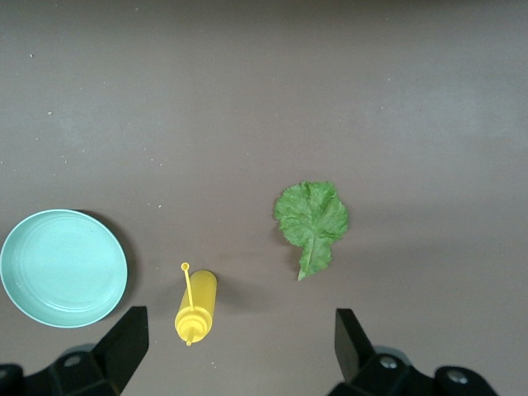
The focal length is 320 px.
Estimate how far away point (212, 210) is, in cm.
53.3
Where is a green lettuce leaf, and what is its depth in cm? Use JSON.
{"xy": [312, 219], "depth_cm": 53.2}
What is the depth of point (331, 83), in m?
0.513
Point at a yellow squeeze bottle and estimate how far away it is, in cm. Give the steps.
Position in the image: (196, 307)
Edge pixels: (181, 303), (214, 307)
Apparent span = √((214 - 181)² + (307 - 303)²) = 33 px
Actual span ≈ 4.6 cm
Distance = focal length · actual span / apparent span = 320 · 4.6 / 33 = 44.6 cm
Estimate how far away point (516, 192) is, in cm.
55.2
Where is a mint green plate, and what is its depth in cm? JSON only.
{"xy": [63, 266], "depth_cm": 52.8}
